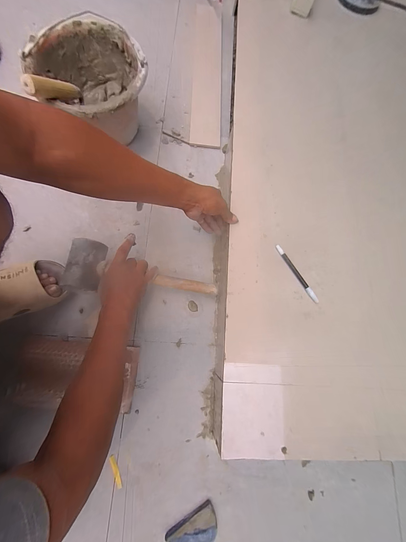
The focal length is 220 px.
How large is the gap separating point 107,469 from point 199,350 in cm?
28.6

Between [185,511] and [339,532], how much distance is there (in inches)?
11.95

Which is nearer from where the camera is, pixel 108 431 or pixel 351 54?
pixel 108 431

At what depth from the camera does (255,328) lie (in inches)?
17.14

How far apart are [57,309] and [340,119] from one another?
82.0 centimetres

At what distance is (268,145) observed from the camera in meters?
0.534

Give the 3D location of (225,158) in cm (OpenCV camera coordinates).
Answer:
(6.8, -32.7, 64.8)

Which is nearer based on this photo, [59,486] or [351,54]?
[59,486]

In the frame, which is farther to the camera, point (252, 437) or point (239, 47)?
point (239, 47)

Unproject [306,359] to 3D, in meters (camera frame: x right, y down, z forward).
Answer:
(0.201, 0.172, 0.417)

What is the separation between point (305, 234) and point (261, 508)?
570mm

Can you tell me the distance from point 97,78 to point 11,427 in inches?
32.52

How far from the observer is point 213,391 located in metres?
0.480

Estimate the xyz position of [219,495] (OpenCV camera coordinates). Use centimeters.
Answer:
(3.3, 44.8, 42.7)

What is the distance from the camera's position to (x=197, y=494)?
0.429 m

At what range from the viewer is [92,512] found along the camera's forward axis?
0.407 metres

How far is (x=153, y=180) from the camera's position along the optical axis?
1.129 ft

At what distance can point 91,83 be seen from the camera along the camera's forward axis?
0.597m

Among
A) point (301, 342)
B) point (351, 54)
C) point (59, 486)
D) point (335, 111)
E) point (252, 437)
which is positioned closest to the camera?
point (59, 486)

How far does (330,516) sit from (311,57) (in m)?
1.277

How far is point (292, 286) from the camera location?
1.510 feet

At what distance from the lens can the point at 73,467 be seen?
0.812ft

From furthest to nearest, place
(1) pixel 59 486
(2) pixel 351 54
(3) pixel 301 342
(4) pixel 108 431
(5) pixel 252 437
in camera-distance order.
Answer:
(2) pixel 351 54
(3) pixel 301 342
(5) pixel 252 437
(4) pixel 108 431
(1) pixel 59 486
